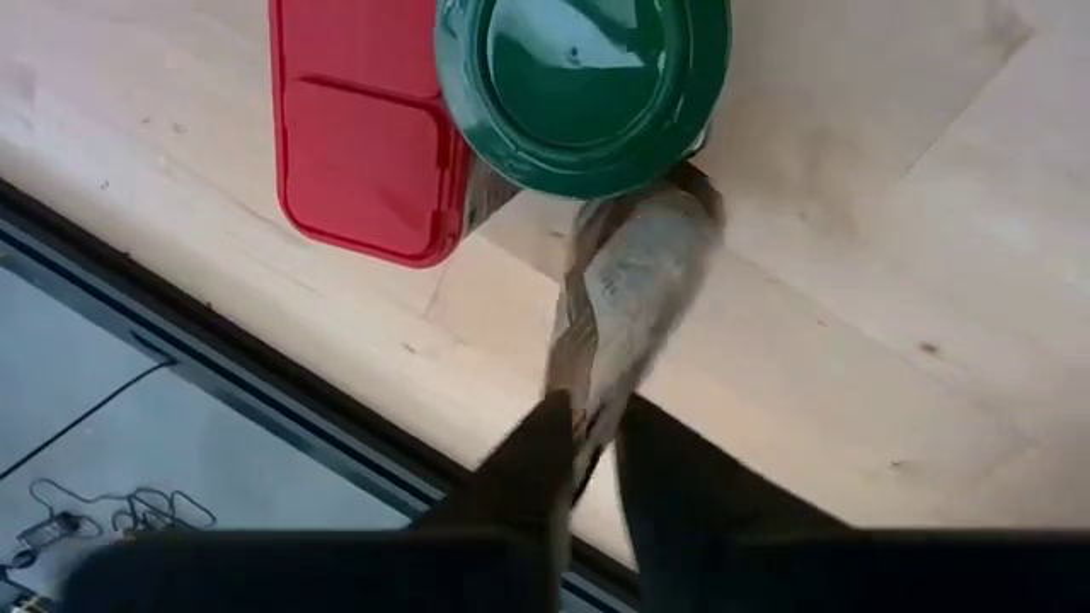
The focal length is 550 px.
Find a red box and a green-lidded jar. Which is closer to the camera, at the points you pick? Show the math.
Red box: at (372, 150), depth ≈ 12.0 cm
Green-lidded jar: at (581, 79), depth ≈ 8.0 cm
Depths: 8.0 < 12.0
Closer: green-lidded jar
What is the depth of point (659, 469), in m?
0.078
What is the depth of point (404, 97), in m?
0.114
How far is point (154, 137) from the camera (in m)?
0.231
